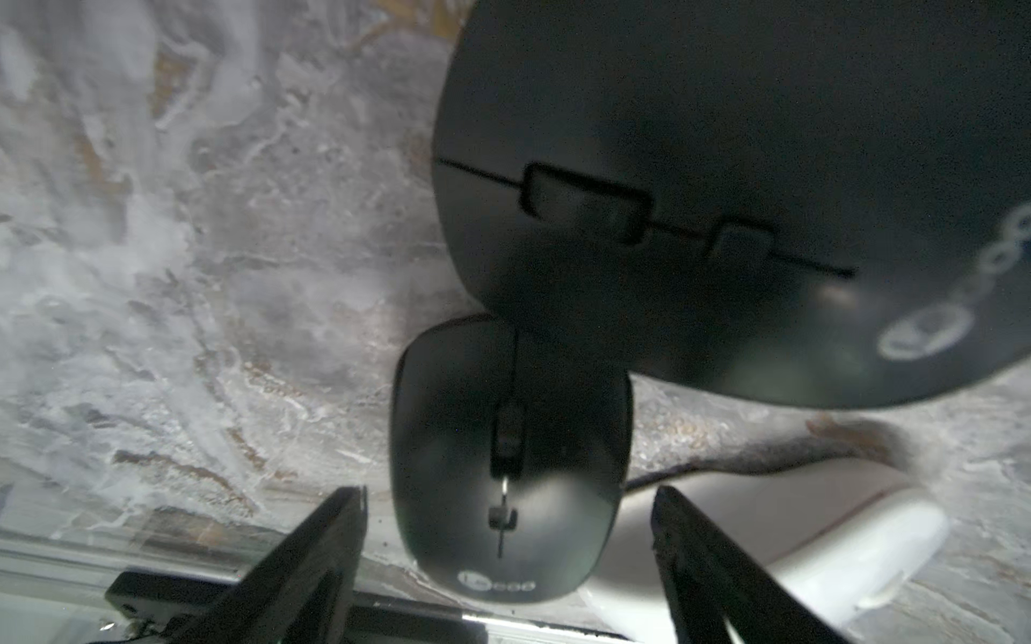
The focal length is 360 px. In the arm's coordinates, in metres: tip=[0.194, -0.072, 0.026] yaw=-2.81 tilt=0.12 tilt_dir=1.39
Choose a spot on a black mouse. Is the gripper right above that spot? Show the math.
Black mouse: pixel (511, 462)
Spot straight below the gripper: (509, 510)
Gap right in the image ≈ 0.001 m
Gap up in the image ≈ 0.026 m
Image right, in the arm's axes = (cos(yaw), sin(yaw)) = (cos(-2.81), sin(-2.81)) = (-0.946, -0.326)
Image up, in the arm's axes = (-sin(yaw), cos(yaw)) = (0.326, -0.946)
Move = gap right × image right + gap up × image up = 0.001 × (-0.946, -0.326) + 0.026 × (0.326, -0.946) = (0.008, -0.025) m
Goal = tip + move = (0.194, -0.072) + (0.008, -0.025) = (0.202, -0.097) m
Distance to move = √(0.008² + (-0.025)²) = 0.026 m
Lined up (within 0.02 m)? 0.026 ≥ 0.02, so no
